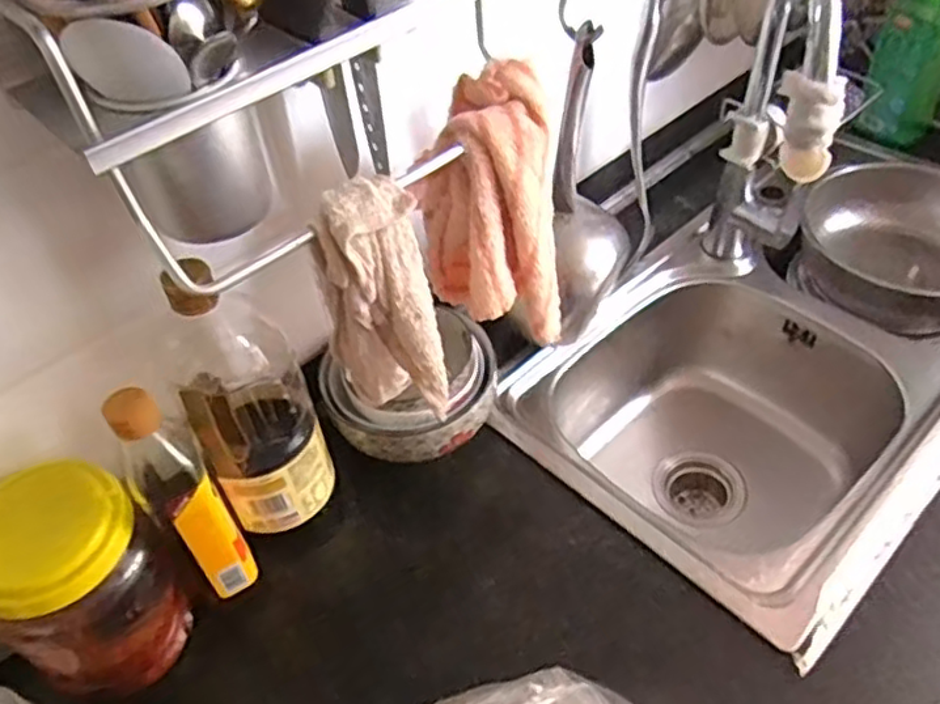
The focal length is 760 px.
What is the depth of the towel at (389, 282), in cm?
56.1
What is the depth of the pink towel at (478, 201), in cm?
60.4
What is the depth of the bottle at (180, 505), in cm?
58.2
